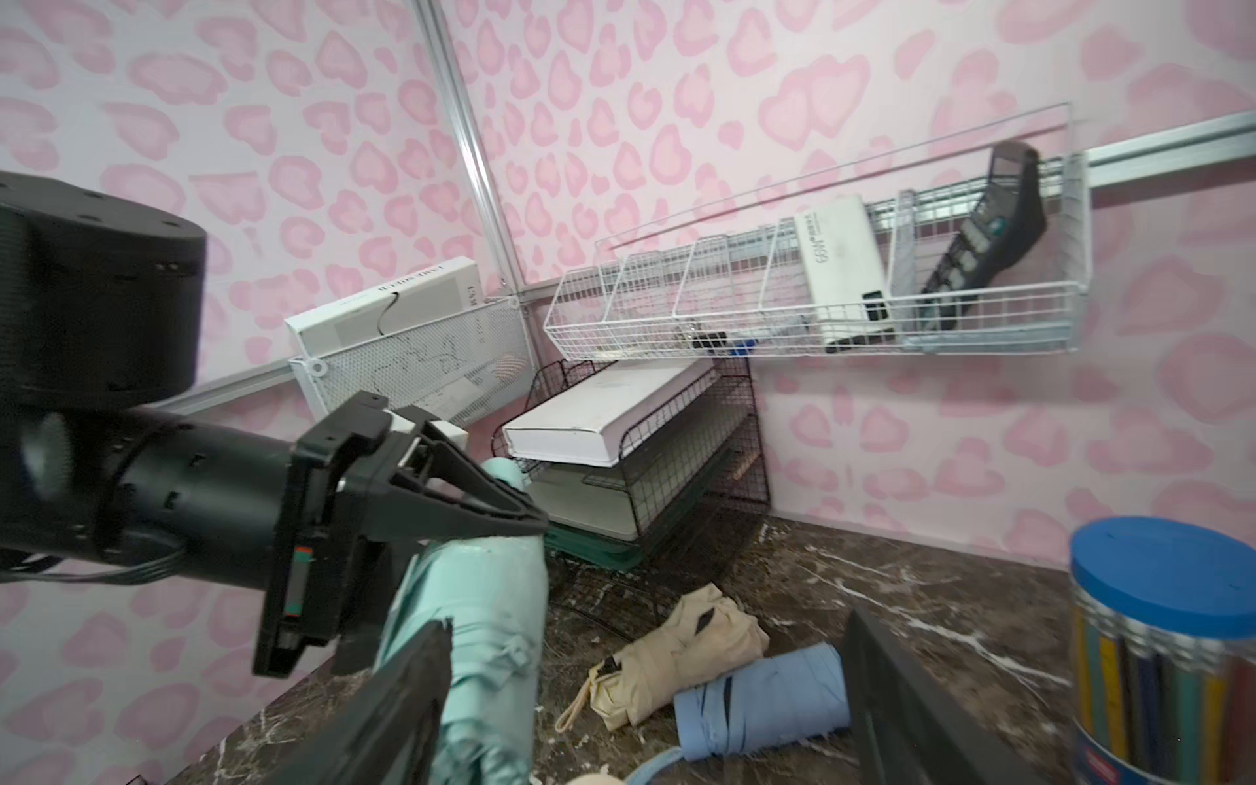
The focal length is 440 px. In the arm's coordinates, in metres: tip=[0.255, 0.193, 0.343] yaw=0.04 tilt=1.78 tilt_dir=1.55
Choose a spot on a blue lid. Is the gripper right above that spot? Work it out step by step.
Blue lid: at (1140, 565)
Where the gripper would land: below the picture
Gap right in the picture ≈ 0.230 m
Gap up in the picture ≈ 0.115 m
Picture right, in the arm's axes = (cos(yaw), sin(yaw)) = (cos(0.04), sin(0.04)) = (0.999, 0.040)
Picture up, in the arm's axes = (-sin(yaw), cos(yaw)) = (-0.040, 0.999)
Move = gap right × picture right + gap up × picture up = 0.230 × (0.999, 0.040) + 0.115 × (-0.040, 0.999) = (0.225, 0.124) m
Target = tip + move = (0.255, 0.193) + (0.225, 0.124) = (0.480, 0.317) m
Distance to move = √(0.225² + 0.124²) = 0.257 m
Lined up (within 0.02 m)? 0.257 ≥ 0.02, so no
